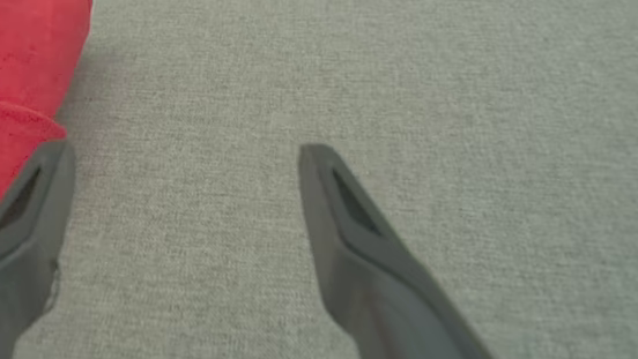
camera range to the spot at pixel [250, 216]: 19 cm
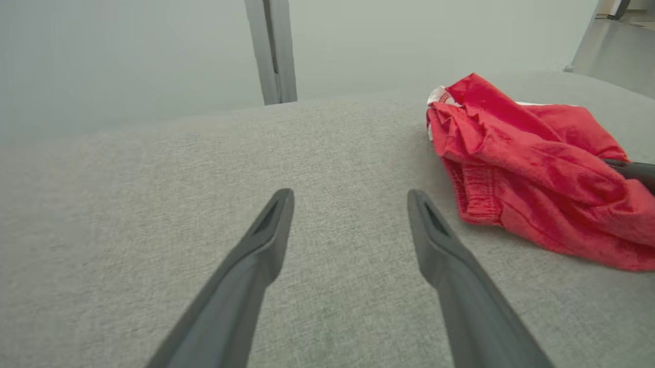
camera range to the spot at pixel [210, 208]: 20 cm
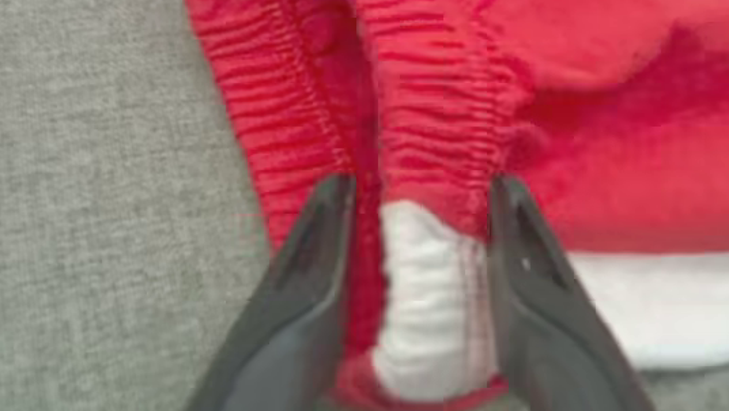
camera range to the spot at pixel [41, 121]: 11 cm
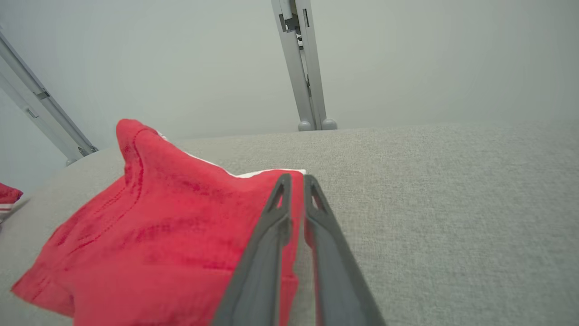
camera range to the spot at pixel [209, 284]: 11 cm
